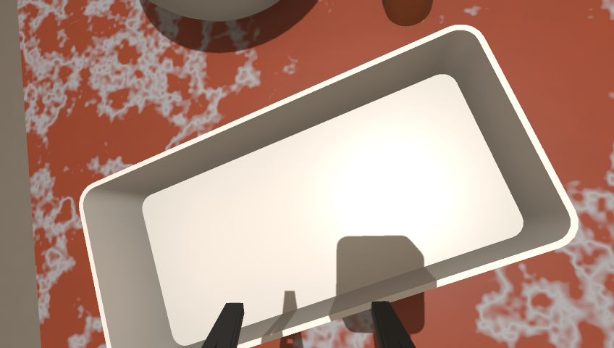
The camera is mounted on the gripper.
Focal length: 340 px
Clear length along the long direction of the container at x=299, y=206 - 8.5 inches
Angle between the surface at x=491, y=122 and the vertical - 0 degrees
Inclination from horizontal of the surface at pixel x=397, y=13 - 90 degrees
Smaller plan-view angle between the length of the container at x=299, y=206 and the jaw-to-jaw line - 19 degrees
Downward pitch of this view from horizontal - 75 degrees
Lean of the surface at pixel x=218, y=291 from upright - 90 degrees
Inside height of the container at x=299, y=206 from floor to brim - 1.9 inches
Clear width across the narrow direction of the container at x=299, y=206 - 3.9 inches
